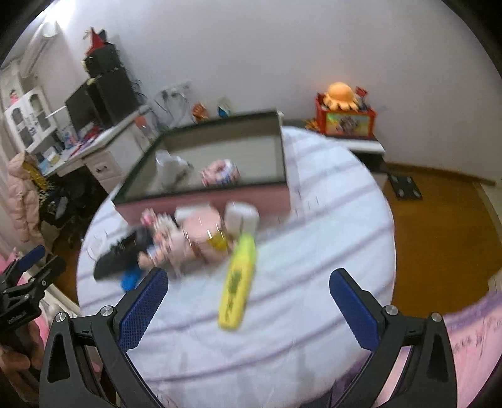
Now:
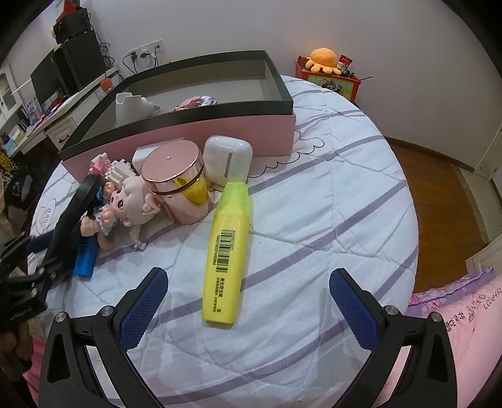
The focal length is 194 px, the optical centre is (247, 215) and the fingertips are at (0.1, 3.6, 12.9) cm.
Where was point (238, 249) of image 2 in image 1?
[244, 281]
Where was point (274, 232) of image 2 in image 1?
[270, 271]
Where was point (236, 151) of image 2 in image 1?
[247, 215]
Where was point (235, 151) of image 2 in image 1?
[246, 216]
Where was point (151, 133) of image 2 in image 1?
[186, 196]
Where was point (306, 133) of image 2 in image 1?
[305, 193]
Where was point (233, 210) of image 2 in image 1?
[243, 256]
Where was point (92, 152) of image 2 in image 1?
[140, 205]
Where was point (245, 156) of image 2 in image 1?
[253, 219]
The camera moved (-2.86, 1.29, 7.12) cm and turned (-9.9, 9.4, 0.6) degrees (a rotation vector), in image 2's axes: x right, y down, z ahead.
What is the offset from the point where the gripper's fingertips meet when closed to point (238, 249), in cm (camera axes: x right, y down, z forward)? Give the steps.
Match in image 1: (244, 281)
Lens distortion: small
With the camera's turn undone = (244, 281) rotated by (9.9, -9.4, -0.6) degrees = (213, 246)
Parallax in x = 213 - 238 = -25 px
Pixels from centre = 213 - 247 = -34 px
Depth = (focal length * move right - pixels from centre * move ahead) / parallax = (194 * (-2.86) - (-34) * 7.12) / (-25) = (-554.84 - (-242.08)) / (-25) = -312.76 / (-25) = 12.5 cm
Right of the camera = (x - centre x) * depth / focal length = (238 - 247) * 12.5 / 194 = -0.6 cm
Down from the camera = (y - centre y) * depth / focal length = (249 - 215) * 12.5 / 194 = 2.2 cm
From the fingertips = (right, down, depth) - fingertips = (-0.6, 2.2, 12.5) - (0.1, 3.6, 12.9) = (-0.7, -1.4, -0.4) cm
Between the fingers? maybe
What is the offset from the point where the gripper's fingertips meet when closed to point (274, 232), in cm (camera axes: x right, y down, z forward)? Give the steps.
Match in image 1: (270, 271)
Lens distortion: small
With the camera's turn undone = (270, 271) rotated by (9.9, -9.4, -0.6) degrees = (238, 236)
Parallax in x = 238 - 274 = -36 px
Pixels from centre = 238 - 247 = -9 px
Depth = (focal length * move right - pixels from centre * move ahead) / parallax = (194 * (-2.86) - (-9) * 7.12) / (-36) = (-554.84 - (-64.08)) / (-36) = -490.76 / (-36) = 13.6 cm
Right of the camera = (x - centre x) * depth / focal length = (274 - 247) * 13.6 / 194 = 1.9 cm
Down from the camera = (y - centre y) * depth / focal length = (232 - 215) * 13.6 / 194 = 1.2 cm
From the fingertips = (right, down, depth) - fingertips = (1.9, 1.2, 13.6) - (0.1, 3.6, 12.9) = (1.8, -2.4, 0.7) cm
Between the fingers? no
